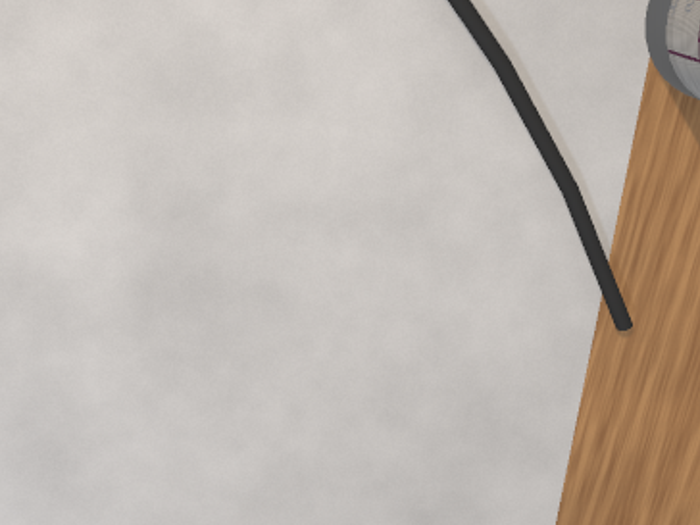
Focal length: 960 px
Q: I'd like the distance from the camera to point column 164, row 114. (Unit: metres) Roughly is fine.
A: 0.31 m
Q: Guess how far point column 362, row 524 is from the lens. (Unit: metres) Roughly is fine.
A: 0.38 m
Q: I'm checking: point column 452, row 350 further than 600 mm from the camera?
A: No
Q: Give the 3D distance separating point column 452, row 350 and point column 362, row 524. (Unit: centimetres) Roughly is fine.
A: 8 cm
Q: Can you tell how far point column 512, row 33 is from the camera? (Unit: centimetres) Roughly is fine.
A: 32 cm
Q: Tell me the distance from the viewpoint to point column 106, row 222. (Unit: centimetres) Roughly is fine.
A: 32 cm
